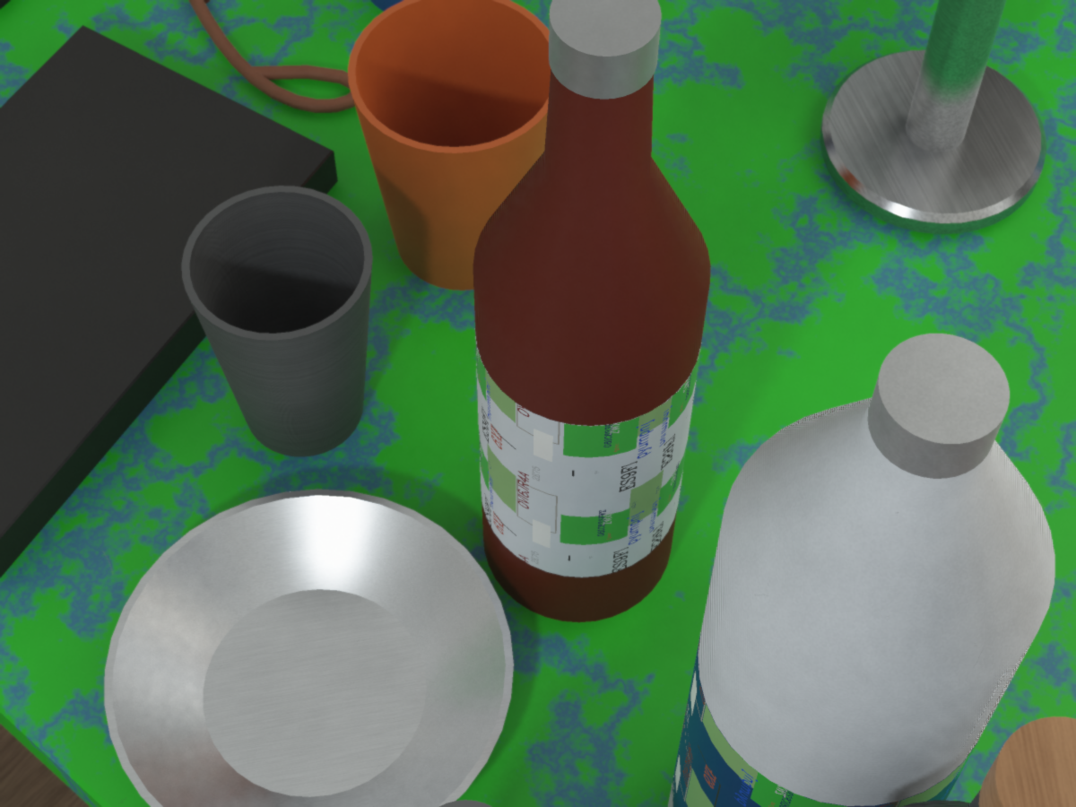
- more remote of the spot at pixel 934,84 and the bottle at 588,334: The spot at pixel 934,84.
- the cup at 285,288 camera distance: 76.9 centimetres.
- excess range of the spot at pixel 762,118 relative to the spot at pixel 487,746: 18.8 centimetres.
